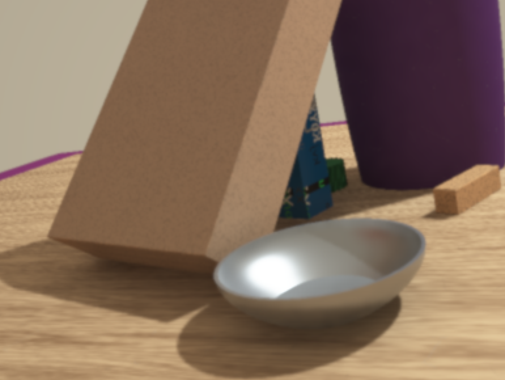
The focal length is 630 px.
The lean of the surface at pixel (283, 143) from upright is 0 deg.
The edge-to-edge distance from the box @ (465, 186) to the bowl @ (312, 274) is 81 mm.
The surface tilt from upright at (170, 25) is 40 deg.
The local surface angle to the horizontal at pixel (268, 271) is 41 deg.
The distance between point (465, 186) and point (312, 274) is 127 mm.
